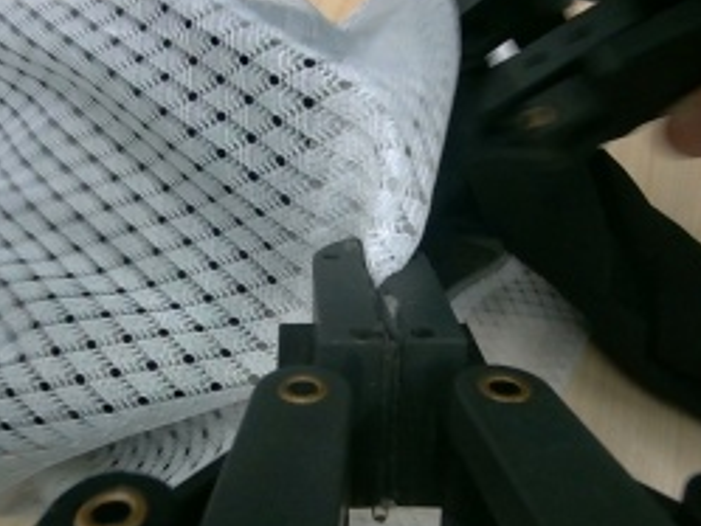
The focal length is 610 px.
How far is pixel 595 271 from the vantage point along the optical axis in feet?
0.903

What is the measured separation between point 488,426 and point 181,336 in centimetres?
8.8

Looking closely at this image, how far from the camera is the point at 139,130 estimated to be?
144mm

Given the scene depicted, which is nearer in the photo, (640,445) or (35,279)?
(35,279)

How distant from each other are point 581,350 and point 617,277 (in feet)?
0.121

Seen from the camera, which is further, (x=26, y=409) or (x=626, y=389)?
(x=626, y=389)

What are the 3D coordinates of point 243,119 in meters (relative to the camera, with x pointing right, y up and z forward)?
(-0.023, 0.031, 0.130)

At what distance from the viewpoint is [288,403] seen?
6.7 centimetres

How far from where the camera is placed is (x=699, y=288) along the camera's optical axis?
0.923 ft

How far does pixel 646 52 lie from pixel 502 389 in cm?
10.1

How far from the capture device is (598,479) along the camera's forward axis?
0.186 ft

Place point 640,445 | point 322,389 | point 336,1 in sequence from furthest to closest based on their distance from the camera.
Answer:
point 336,1, point 640,445, point 322,389

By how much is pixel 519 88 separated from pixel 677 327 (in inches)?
6.59

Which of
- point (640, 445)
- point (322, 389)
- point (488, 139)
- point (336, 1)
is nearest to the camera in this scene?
point (322, 389)

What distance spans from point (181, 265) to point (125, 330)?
19 millimetres

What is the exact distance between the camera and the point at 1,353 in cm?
13.5

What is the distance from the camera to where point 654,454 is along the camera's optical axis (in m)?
0.261

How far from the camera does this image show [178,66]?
0.434ft

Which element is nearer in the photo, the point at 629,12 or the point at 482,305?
the point at 629,12

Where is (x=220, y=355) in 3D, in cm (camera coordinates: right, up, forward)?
(-2.9, -2.0, 13.4)

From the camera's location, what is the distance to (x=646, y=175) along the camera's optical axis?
0.328m

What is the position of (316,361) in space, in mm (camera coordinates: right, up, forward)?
(-4, -13, 78)
